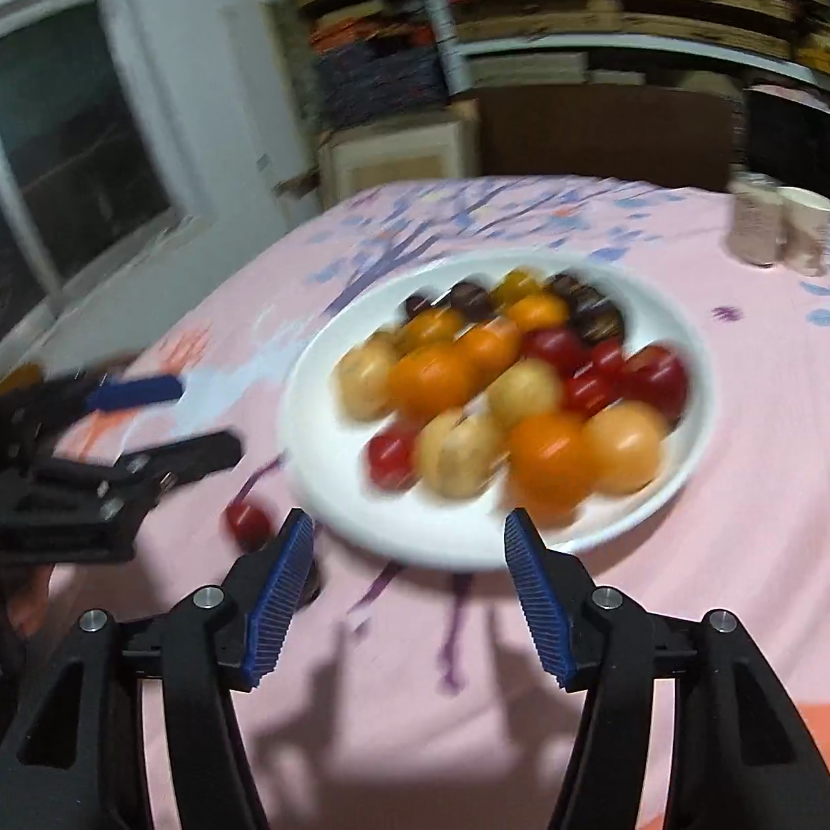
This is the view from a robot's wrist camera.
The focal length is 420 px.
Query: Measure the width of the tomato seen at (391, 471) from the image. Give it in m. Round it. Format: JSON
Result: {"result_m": 0.02}
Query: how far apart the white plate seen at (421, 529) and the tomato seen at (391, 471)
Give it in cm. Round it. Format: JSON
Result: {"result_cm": 3}
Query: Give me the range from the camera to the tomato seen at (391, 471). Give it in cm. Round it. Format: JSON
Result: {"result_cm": 20}
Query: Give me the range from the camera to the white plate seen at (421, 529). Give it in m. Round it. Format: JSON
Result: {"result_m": 0.19}
